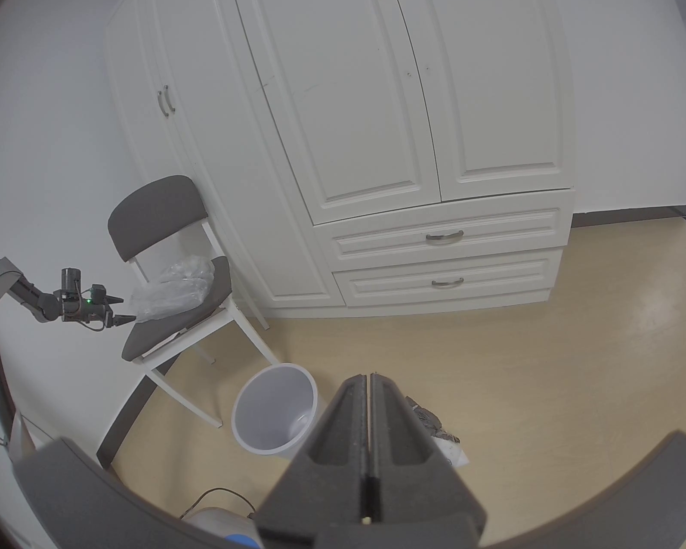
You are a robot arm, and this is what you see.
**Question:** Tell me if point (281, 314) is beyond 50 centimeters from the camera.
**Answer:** Yes.

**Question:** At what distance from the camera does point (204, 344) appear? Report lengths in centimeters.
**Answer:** The z-distance from the camera to point (204, 344) is 113.8 centimeters.

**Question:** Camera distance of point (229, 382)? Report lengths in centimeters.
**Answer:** In camera coordinates, point (229, 382) has a depth of 86.4 centimeters.

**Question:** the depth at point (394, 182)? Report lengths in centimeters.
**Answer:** The range from the camera to point (394, 182) is 56.2 centimeters.

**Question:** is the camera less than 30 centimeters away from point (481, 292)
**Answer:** No.

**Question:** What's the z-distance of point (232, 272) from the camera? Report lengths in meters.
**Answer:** The camera is separated from point (232, 272) by 0.971 meters.

